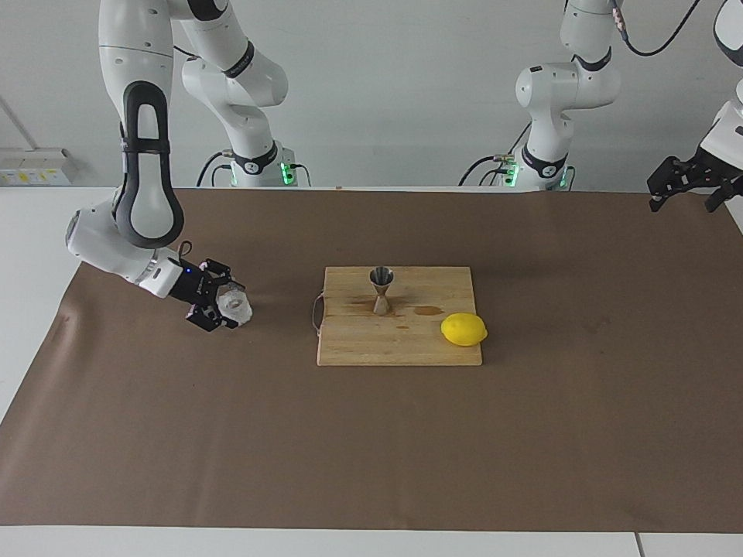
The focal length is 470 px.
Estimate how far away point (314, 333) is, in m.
0.991
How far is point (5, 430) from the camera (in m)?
0.866
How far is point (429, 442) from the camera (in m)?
0.868
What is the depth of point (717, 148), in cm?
58.2
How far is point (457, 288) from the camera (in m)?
1.049
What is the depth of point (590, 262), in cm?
111.2
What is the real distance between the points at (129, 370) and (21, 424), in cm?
19.6
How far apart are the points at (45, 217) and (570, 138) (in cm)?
133.9
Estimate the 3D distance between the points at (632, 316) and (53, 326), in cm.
123.1
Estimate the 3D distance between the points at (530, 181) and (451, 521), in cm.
93.6
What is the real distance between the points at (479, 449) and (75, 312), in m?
0.880
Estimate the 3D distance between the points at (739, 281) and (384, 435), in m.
0.889
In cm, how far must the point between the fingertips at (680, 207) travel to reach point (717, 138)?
21.0
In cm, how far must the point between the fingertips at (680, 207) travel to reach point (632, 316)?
32.8
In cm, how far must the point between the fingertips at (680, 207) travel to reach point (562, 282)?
34.3
